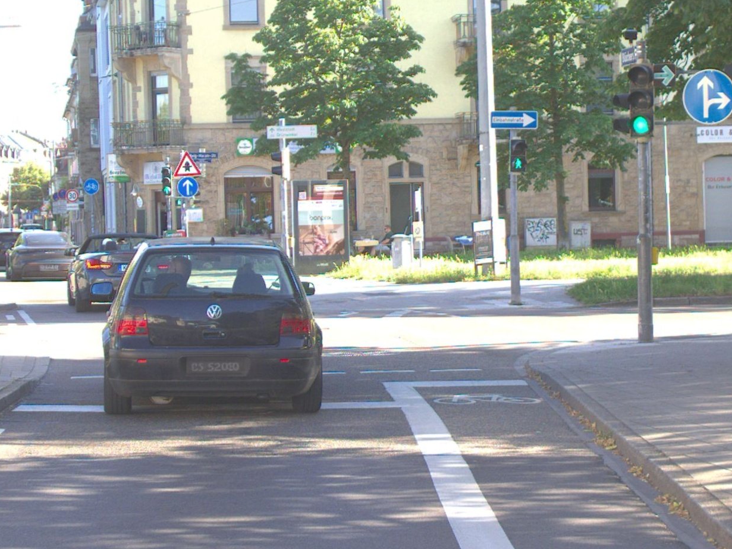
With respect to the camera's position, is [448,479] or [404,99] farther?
[404,99]

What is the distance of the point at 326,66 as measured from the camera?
59.5 m

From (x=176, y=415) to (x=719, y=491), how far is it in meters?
6.03

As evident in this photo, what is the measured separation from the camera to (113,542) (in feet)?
31.7

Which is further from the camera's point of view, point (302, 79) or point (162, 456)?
point (302, 79)

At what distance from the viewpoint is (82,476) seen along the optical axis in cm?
1212

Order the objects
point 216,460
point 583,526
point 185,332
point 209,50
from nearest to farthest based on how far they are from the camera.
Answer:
point 583,526 → point 216,460 → point 185,332 → point 209,50

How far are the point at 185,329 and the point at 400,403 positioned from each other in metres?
2.54

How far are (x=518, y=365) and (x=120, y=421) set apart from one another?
629cm

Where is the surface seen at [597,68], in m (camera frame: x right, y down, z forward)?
(6.90, -6.11, 60.75)

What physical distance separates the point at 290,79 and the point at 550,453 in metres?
47.2

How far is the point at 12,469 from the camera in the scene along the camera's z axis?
1229 cm

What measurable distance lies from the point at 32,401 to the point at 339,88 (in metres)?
44.5

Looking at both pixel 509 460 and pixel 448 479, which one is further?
pixel 509 460

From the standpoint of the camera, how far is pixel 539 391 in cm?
1784

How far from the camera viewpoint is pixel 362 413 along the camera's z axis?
16.0 meters

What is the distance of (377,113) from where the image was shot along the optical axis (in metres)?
61.2

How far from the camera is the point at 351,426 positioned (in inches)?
591

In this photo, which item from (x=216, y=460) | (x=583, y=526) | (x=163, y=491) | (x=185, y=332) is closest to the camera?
(x=583, y=526)

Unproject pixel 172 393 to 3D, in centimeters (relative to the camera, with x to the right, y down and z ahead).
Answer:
(-142, 87, 1494)

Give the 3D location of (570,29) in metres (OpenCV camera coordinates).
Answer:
(6.16, -7.33, 61.38)

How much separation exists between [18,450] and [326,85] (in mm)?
47661

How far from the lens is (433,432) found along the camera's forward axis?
14.6 m
